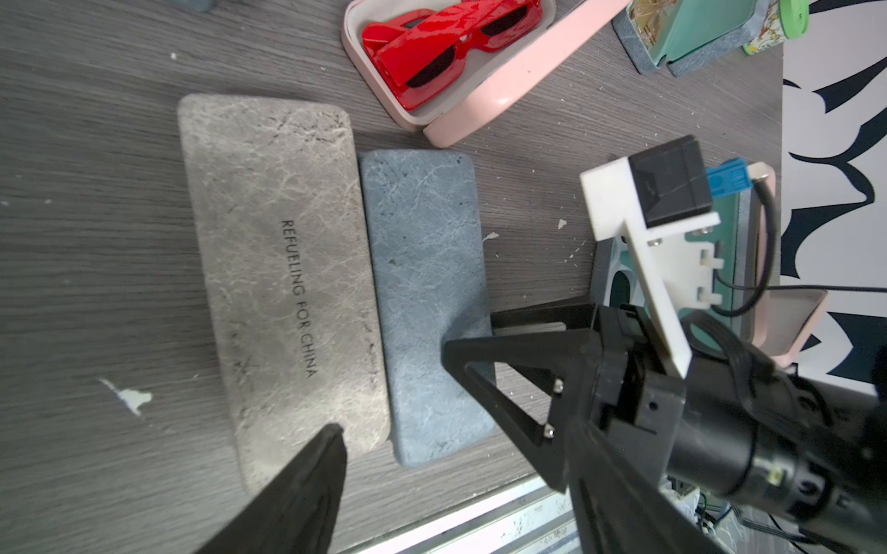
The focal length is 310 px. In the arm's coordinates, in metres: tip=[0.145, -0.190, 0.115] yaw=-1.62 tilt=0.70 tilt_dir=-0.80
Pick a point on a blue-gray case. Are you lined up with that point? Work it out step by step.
Blue-gray case: pixel (423, 268)
Going straight down, the gripper lands at: (384, 382)
Error right in the image ≈ 0.021 m
Error up in the image ≈ 0.052 m
Image right, in the arm's axes = (cos(yaw), sin(yaw)) = (cos(-1.62), sin(-1.62)) = (-0.049, -0.999)
Image up, in the arm's axes = (-sin(yaw), cos(yaw)) = (0.999, -0.049)
Move = error right × image right + error up × image up = 0.021 × (-0.049, -0.999) + 0.052 × (0.999, -0.049) = (0.051, -0.024) m
New position = tip + move = (0.145, -0.190) + (0.051, -0.024) = (0.196, -0.214) m
Distance to move = √(0.051² + (-0.024)²) = 0.056 m
Lined up (within 0.02 m)? 0.056 ≥ 0.02, so no
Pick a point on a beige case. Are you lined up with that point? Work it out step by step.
Beige case: pixel (269, 249)
Going straight down, the gripper lands at: (384, 382)
Error right in the image ≈ -0.049 m
Error up in the image ≈ 0.059 m
Image right, in the arm's axes = (cos(yaw), sin(yaw)) = (cos(-1.62), sin(-1.62)) = (-0.049, -0.999)
Image up, in the arm's axes = (-sin(yaw), cos(yaw)) = (0.999, -0.049)
Move = error right × image right + error up × image up = -0.049 × (-0.049, -0.999) + 0.059 × (0.999, -0.049) = (0.061, 0.046) m
New position = tip + move = (0.145, -0.190) + (0.061, 0.046) = (0.206, -0.144) m
Distance to move = √(0.061² + 0.046²) = 0.076 m
Lined up (within 0.02 m)? 0.076 ≥ 0.02, so no
